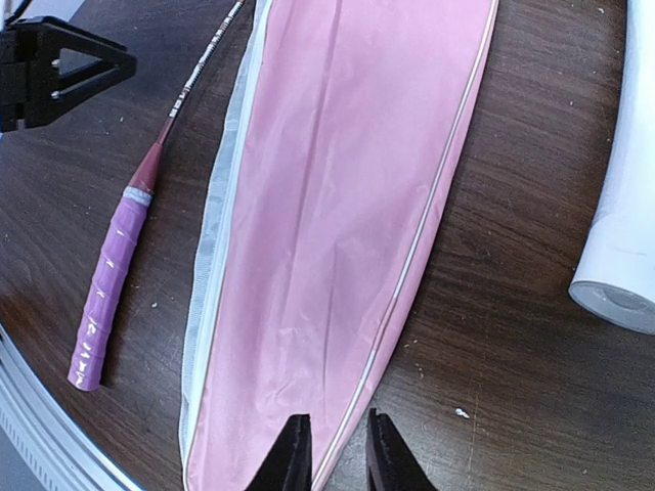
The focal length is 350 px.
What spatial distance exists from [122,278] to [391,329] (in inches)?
7.95

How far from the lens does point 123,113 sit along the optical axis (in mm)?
292

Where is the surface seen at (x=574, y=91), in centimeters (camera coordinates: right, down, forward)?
(17.8, -11.2, 19.5)

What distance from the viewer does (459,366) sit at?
7.15 inches

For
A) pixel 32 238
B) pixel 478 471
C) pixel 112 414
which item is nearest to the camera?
pixel 478 471

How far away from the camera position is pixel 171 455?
208 millimetres

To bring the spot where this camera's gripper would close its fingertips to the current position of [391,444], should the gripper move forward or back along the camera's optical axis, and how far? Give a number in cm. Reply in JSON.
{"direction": "back", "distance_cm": 2.0}

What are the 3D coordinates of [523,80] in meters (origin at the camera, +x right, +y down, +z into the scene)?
(0.138, -0.118, 0.206)

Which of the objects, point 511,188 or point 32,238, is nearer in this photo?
point 511,188

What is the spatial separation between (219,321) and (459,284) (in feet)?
0.469

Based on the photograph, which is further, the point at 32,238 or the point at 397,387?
the point at 32,238

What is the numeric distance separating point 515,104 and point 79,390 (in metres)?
0.428

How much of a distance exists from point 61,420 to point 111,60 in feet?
1.076

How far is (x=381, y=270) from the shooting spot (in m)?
0.196

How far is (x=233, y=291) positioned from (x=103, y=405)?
0.587 feet

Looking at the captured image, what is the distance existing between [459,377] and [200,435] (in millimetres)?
164

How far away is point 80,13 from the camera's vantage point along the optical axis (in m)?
0.404

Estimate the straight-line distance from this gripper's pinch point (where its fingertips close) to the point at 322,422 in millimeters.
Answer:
99

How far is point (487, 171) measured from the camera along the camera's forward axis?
20.0cm

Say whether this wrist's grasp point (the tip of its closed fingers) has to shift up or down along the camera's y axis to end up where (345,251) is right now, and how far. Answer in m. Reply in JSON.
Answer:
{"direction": "up", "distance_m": 0.050}

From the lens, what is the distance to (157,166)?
0.250 m

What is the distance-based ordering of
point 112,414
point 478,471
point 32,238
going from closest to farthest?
point 478,471 → point 112,414 → point 32,238

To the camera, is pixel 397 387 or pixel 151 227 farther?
pixel 151 227

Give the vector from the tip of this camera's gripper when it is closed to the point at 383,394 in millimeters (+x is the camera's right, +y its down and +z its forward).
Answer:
(28, 33, 96)

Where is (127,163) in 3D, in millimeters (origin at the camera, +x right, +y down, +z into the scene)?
(-188, -73, 274)

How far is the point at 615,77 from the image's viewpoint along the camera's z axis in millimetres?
189

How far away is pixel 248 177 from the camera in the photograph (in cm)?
21.8
